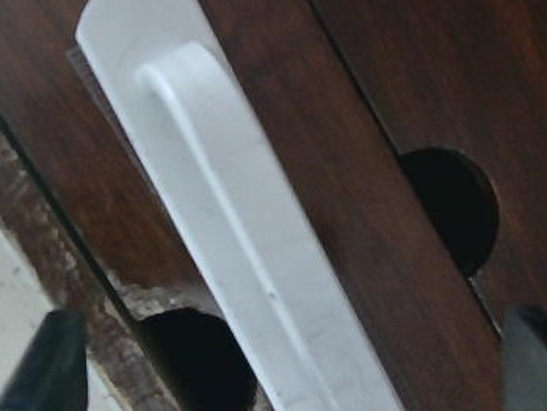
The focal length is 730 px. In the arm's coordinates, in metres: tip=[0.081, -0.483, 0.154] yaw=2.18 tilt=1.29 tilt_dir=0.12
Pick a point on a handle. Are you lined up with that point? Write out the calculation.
Handle: pixel (228, 214)
Spot straight below the gripper: (292, 310)
Gap right in the image ~ -0.022 m
Gap up in the image ~ 0.018 m
Image right, in the arm's axes = (cos(yaw), sin(yaw)) = (cos(2.18), sin(2.18)) = (-0.572, 0.820)
Image up, in the arm's axes = (-sin(yaw), cos(yaw)) = (-0.820, -0.572)
Move = gap right * image right + gap up * image up = -0.022 * (-0.572, 0.820) + 0.018 * (-0.820, -0.572) = (-0.002, -0.028) m
Goal = tip + move = (0.081, -0.483) + (-0.002, -0.028) = (0.079, -0.511) m
Length of the move = sqrt((-0.002)**2 + (-0.028)**2) = 0.028 m
Lined up (within 0.02 m)? 0.028 >= 0.02, so no
